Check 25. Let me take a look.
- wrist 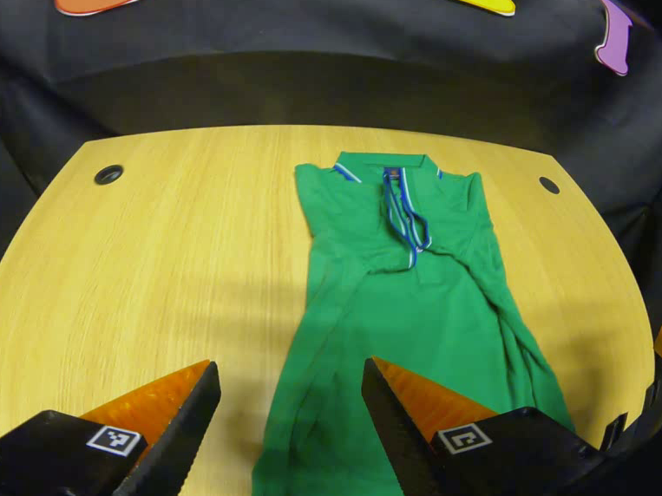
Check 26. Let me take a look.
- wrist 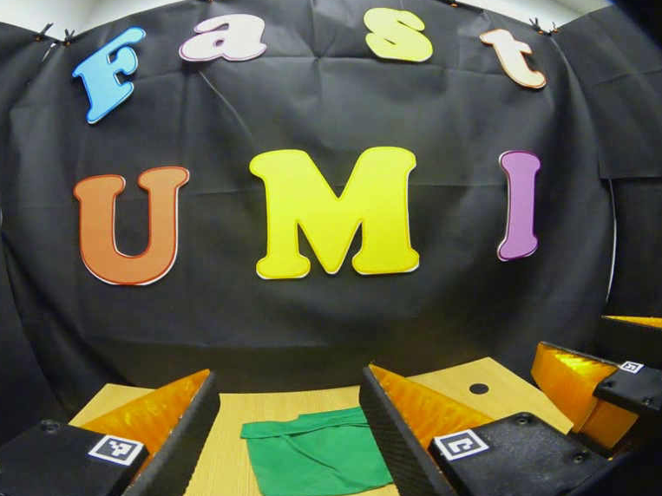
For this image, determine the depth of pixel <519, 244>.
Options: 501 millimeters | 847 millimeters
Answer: 501 millimeters
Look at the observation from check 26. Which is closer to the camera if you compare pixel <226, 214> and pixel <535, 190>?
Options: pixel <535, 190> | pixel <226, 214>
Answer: pixel <226, 214>
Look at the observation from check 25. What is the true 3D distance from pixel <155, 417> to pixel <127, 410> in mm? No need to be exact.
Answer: 13 millimeters
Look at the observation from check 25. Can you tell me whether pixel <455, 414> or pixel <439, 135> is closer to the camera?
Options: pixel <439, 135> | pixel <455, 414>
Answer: pixel <455, 414>
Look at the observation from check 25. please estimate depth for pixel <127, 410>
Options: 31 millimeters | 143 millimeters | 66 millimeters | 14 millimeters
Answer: 66 millimeters
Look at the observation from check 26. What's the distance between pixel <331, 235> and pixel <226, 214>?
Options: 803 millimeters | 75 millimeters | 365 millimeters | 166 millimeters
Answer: 166 millimeters
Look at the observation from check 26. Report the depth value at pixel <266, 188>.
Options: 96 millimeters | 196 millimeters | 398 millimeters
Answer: 398 millimeters
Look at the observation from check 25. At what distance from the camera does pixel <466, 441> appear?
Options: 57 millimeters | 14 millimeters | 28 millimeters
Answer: 57 millimeters
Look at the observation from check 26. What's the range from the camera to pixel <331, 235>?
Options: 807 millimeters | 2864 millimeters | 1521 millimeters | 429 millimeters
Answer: 429 millimeters
